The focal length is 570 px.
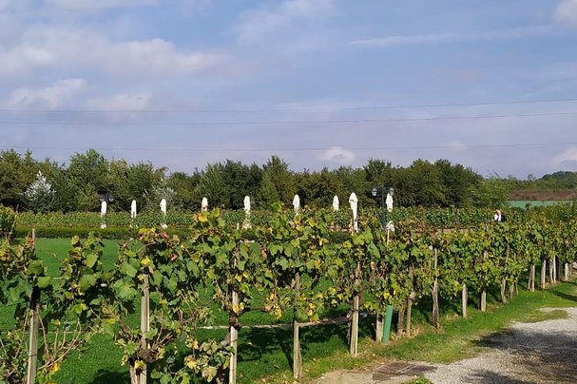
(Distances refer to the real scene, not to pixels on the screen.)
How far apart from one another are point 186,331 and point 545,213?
20435mm

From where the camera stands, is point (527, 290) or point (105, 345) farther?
point (527, 290)

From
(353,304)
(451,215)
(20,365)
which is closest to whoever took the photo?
(20,365)

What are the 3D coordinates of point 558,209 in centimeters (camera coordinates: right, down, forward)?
(1245, 81, 2609)

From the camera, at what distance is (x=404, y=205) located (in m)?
53.9

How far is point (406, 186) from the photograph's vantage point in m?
54.3

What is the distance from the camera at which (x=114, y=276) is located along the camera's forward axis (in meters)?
4.94

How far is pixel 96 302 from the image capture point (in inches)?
189

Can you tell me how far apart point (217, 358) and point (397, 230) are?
4764 millimetres

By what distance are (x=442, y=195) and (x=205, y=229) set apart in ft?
166

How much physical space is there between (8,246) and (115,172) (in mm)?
57329

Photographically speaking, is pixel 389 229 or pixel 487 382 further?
pixel 389 229

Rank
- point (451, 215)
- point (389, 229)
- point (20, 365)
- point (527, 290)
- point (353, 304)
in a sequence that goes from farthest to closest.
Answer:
point (451, 215) → point (527, 290) → point (389, 229) → point (353, 304) → point (20, 365)

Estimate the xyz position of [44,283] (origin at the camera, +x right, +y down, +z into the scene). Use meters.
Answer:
(-1.89, 0.71, 4.39)

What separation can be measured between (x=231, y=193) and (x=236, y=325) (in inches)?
1803

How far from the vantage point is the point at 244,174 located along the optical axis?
172 ft

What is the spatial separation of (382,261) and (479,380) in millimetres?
2348

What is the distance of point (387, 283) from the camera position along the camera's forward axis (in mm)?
8731

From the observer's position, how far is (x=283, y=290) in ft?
23.4

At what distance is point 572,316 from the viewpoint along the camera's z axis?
451 inches

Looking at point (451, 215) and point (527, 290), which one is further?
point (451, 215)

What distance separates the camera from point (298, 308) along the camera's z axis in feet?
22.7

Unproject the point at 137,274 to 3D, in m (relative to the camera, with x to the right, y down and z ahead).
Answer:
(-1.36, 0.74, 5.10)
